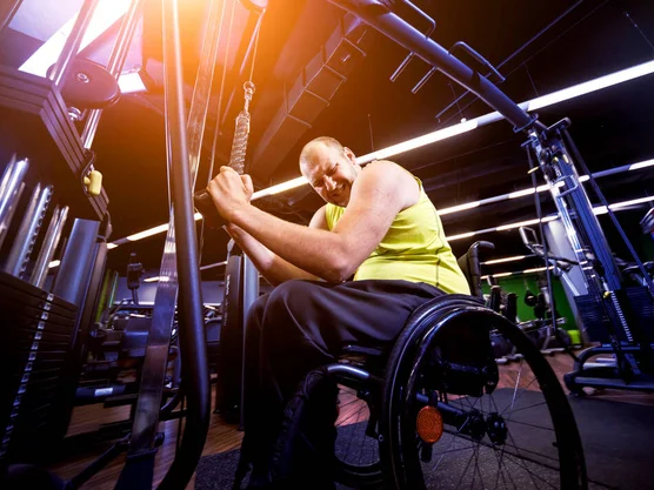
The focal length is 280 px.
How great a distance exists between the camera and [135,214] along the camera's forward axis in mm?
7275

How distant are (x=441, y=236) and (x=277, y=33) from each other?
3.90 meters

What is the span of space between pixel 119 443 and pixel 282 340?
37.0 inches

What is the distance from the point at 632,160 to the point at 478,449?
26.2ft

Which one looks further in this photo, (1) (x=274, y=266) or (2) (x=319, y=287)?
(1) (x=274, y=266)

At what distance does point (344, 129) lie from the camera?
511 cm

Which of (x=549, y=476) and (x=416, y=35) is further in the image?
(x=416, y=35)

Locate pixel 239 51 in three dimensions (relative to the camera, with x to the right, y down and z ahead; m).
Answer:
(-1.06, -2.35, 3.42)

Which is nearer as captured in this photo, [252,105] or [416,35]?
[416,35]

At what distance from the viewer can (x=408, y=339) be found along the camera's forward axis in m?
0.67

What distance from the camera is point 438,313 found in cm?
74

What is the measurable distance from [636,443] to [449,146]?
4.96m

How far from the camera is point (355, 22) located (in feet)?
9.89

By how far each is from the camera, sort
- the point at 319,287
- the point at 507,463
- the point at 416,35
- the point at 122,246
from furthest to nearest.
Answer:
the point at 122,246, the point at 416,35, the point at 507,463, the point at 319,287

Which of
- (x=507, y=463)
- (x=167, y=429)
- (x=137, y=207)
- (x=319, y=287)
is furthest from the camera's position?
(x=137, y=207)

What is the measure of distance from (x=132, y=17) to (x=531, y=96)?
5.56 m

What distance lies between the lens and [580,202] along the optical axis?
264 centimetres

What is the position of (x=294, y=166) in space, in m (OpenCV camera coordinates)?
(-0.65, -1.60, 5.74)

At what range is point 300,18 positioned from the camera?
11.5 feet

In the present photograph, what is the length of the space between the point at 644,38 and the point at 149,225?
33.8 feet

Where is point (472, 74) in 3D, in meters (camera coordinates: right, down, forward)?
(1.55, -1.81, 3.02)

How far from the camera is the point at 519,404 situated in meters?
2.27

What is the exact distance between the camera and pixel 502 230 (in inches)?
378
